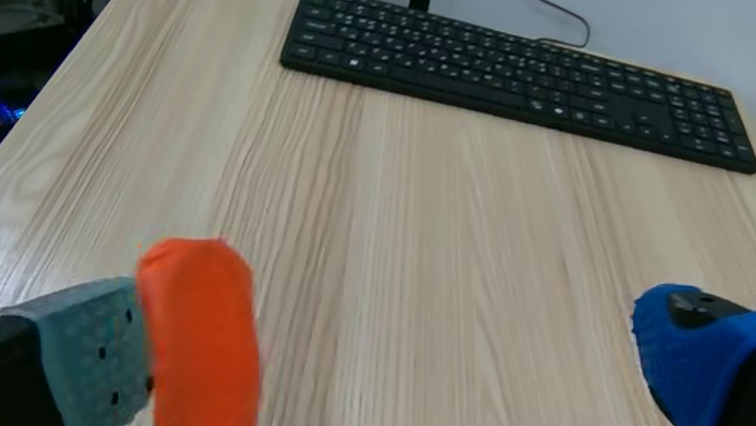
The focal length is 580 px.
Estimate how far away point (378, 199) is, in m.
0.371
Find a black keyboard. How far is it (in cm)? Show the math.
Pixel: (519, 73)
Endpoints: (291, 24), (747, 129)
Span in the image = √((747 - 291)² + (129 - 24)²) = 468 px
Physical span ≈ 41.6 cm
Depth = focal length × physical span / span in the image = 580 × 41.6 / 468 = 51.6 cm
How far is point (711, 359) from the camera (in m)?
0.091
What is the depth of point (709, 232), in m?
0.438
